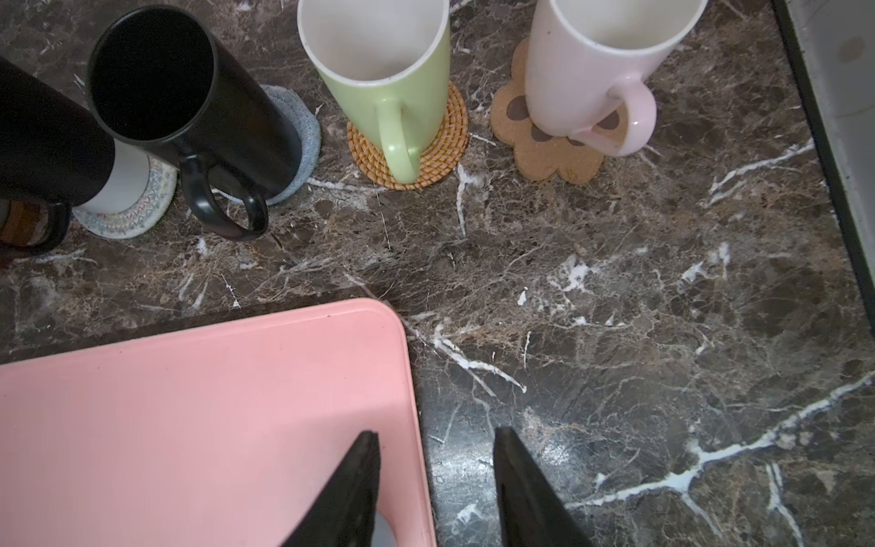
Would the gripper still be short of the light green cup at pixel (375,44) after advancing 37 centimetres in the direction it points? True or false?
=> false
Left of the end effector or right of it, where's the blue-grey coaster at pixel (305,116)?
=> left
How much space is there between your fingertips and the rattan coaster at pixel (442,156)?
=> around 22 centimetres
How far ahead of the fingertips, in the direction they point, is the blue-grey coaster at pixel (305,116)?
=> around 24 centimetres
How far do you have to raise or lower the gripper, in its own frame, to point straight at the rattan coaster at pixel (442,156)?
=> up by 5 centimetres
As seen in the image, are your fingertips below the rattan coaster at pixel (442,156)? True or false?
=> true
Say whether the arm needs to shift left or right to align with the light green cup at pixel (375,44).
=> left
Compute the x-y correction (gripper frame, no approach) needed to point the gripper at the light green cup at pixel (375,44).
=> left by 5 centimetres, then up by 13 centimetres
